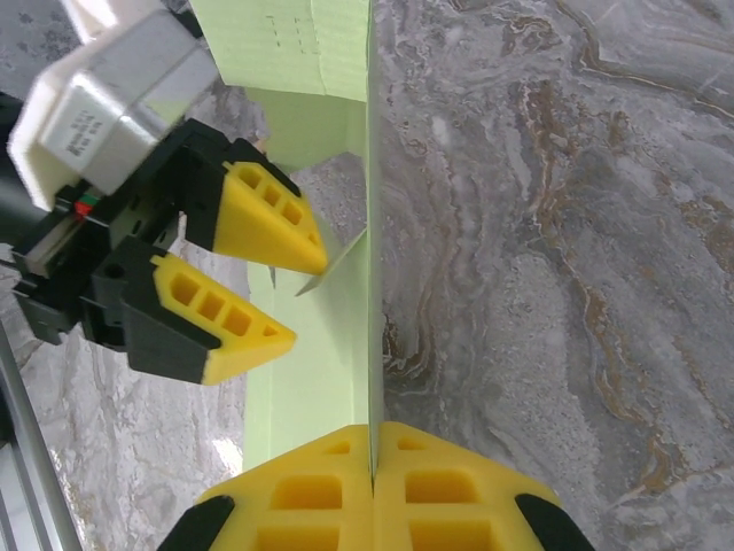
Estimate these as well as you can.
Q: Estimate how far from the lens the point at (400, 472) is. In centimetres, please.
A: I'd say 7.1 cm.
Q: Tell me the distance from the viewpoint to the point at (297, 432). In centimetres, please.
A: Estimated at 31.6 cm.
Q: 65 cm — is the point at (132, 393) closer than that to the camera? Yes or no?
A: yes
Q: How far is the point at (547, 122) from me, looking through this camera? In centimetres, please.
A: Close to 36.1 cm.
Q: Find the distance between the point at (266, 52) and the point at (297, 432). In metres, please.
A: 0.264 m
